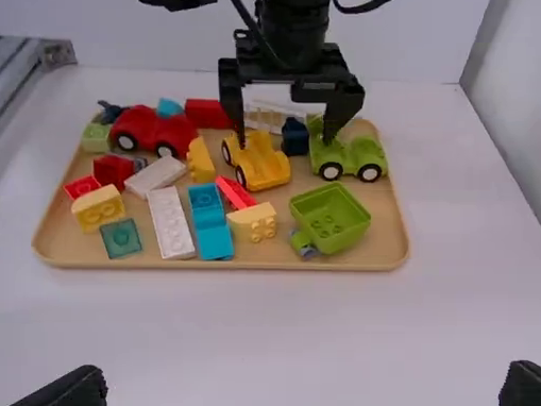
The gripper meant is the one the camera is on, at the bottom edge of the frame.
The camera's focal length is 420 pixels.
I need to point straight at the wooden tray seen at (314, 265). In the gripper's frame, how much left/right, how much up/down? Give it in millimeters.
8 right, 136 down
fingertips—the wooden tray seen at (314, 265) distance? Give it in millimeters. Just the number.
321
